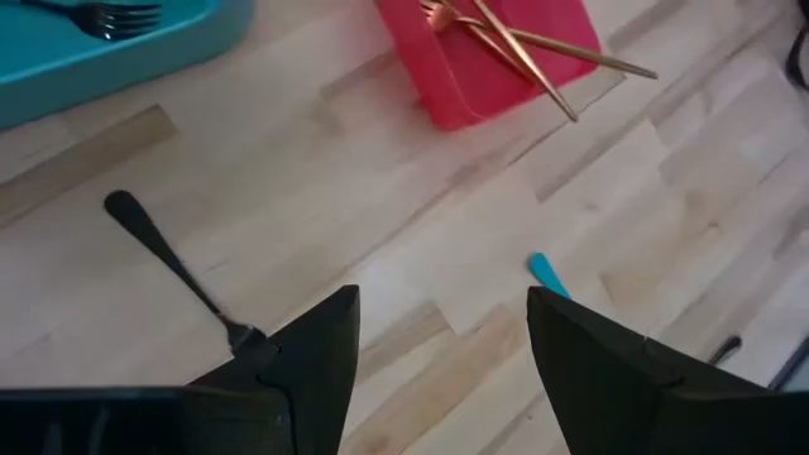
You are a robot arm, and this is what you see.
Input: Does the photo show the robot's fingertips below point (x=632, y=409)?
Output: no
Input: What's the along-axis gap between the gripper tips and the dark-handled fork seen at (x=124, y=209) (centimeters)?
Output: 15.2 cm
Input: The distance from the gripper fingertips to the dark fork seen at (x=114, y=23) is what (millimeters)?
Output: 289 mm
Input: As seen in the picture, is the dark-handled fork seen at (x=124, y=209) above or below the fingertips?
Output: above
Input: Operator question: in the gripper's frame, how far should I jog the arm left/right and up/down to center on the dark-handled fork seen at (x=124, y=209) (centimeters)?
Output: left 19.3 cm, down 2.0 cm
